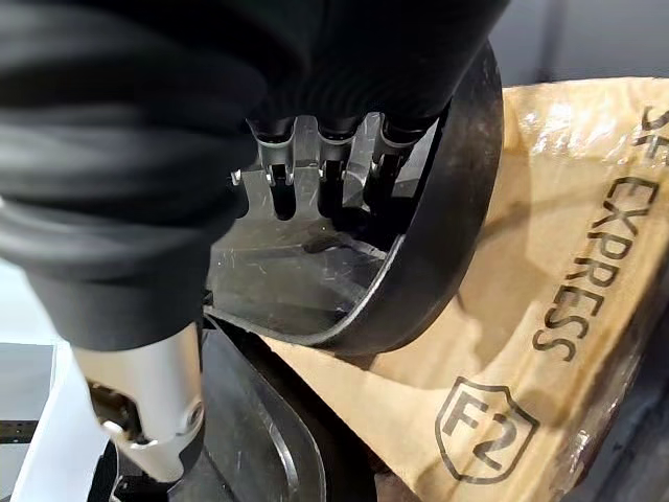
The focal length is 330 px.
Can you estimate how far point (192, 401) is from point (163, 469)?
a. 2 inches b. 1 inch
b. 1 inch
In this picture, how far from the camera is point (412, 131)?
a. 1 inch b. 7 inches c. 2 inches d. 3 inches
d. 3 inches
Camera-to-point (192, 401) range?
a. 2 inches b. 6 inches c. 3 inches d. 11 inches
c. 3 inches
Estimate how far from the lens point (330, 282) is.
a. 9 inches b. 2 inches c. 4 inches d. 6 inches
d. 6 inches
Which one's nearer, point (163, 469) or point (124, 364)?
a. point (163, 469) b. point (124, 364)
b. point (124, 364)
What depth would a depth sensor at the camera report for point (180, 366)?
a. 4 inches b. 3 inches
b. 3 inches
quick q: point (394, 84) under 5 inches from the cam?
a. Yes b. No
a. Yes
